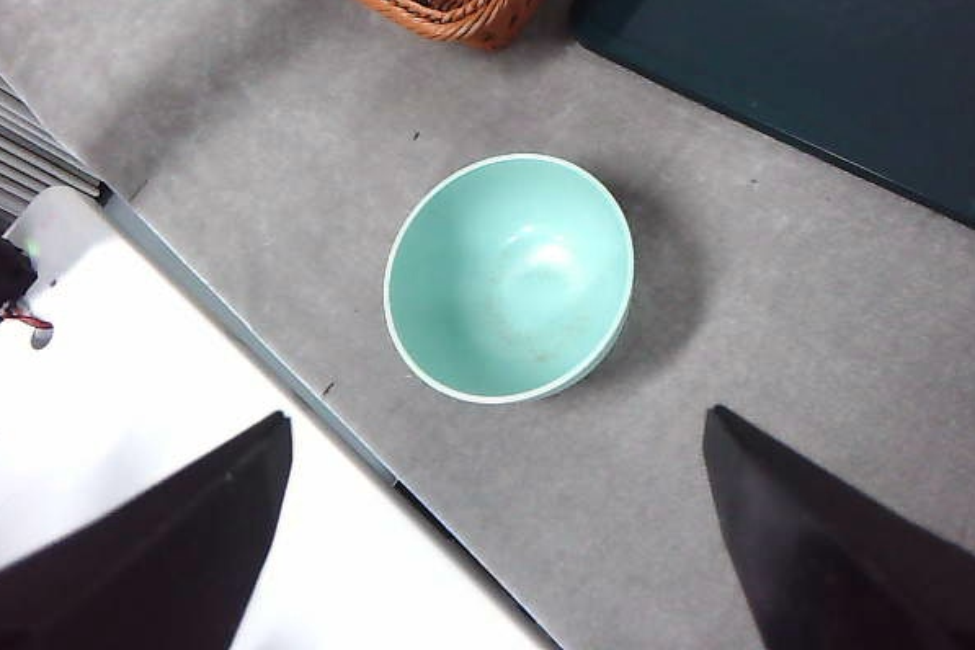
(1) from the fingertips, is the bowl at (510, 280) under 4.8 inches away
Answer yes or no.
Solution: no
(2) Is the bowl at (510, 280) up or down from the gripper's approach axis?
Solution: down
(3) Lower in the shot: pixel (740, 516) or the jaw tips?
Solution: pixel (740, 516)
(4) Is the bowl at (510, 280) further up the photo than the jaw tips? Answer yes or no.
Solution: yes
